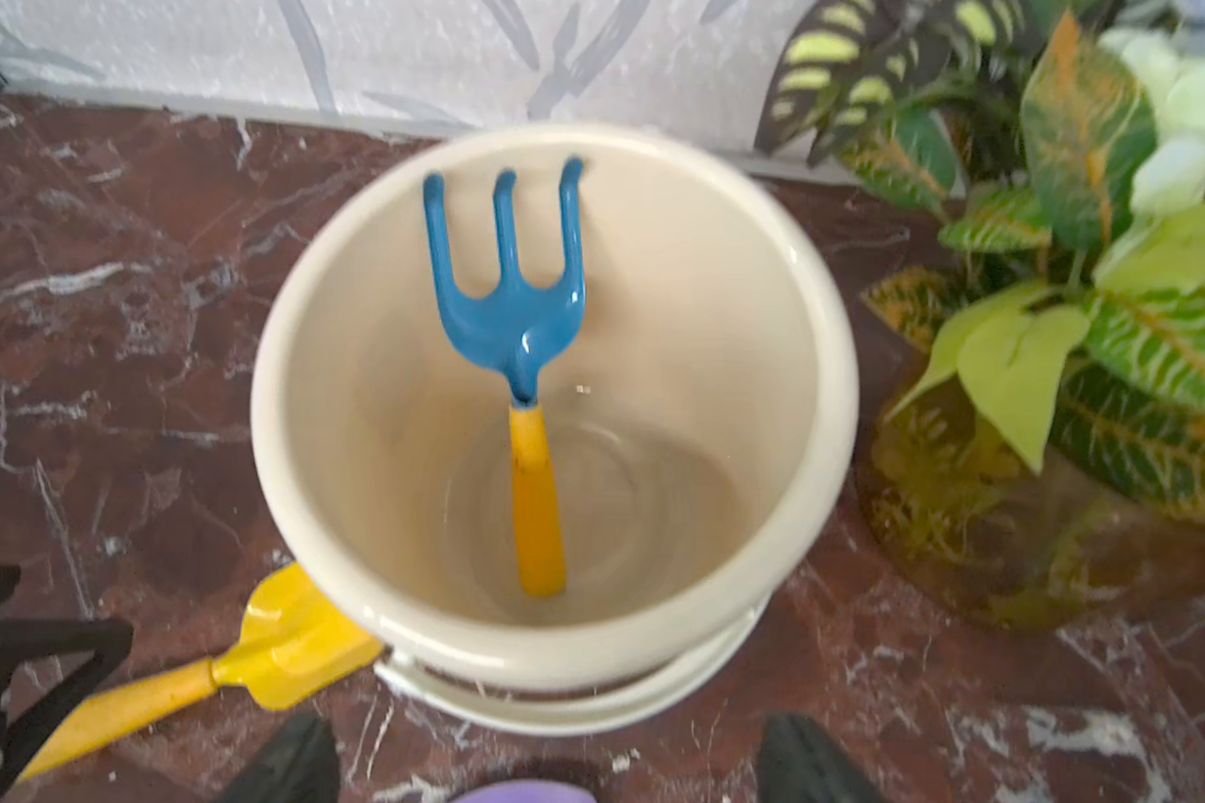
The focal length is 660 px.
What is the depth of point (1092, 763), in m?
0.318
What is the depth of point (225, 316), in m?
0.494
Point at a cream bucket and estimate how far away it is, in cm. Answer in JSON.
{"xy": [744, 340], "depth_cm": 29.4}
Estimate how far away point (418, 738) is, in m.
0.348
